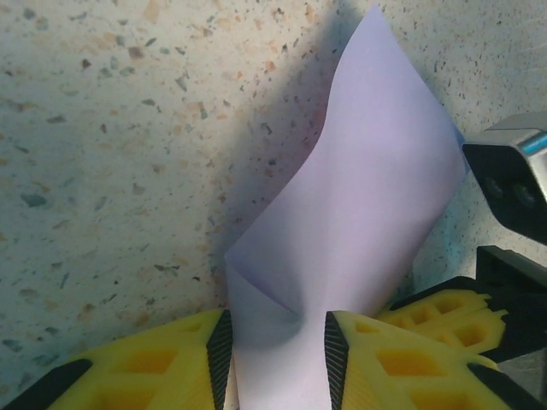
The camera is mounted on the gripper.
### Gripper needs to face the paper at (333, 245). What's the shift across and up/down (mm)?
right 21mm, then up 2mm

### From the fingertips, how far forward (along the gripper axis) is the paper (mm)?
37mm

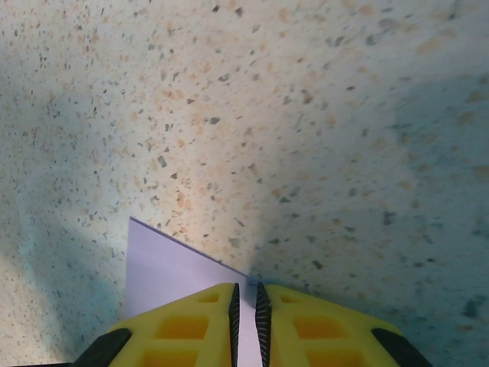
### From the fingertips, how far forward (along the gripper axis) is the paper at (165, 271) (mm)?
23mm

